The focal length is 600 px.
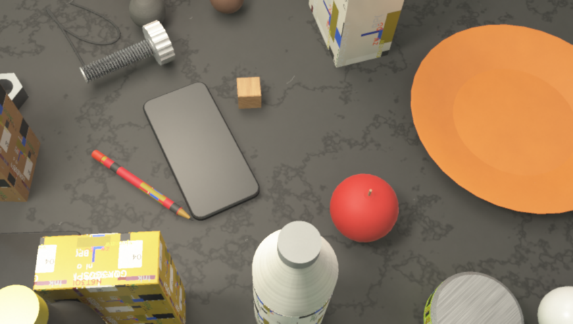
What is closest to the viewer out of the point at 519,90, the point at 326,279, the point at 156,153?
the point at 326,279

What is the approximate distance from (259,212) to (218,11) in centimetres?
26.3

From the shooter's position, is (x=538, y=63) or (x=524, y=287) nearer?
(x=524, y=287)

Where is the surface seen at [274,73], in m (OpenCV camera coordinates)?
(-0.014, -0.104, 0.698)

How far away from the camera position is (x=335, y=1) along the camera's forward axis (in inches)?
25.33

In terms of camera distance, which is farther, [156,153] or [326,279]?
[156,153]

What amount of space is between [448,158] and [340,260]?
161mm

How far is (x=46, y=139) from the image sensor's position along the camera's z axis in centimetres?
64.8

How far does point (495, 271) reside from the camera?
597mm

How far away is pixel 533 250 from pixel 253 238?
0.284 meters

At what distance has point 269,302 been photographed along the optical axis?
0.443 meters

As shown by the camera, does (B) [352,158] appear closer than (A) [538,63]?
Yes

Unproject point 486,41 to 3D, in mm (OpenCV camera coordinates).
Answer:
(238, -143, 711)

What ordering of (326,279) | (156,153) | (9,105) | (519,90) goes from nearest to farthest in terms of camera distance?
1. (326,279)
2. (9,105)
3. (156,153)
4. (519,90)

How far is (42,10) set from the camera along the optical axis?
0.729 m

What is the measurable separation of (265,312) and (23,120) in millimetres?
318

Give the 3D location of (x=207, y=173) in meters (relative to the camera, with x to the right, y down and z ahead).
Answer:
(-0.082, 0.012, 0.627)

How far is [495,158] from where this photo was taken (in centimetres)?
65.1

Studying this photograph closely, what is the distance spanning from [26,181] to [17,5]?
252mm

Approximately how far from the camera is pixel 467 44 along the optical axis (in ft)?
2.319

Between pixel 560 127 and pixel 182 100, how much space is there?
1.394ft

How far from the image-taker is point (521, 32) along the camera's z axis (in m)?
0.713

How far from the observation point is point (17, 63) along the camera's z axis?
692 millimetres
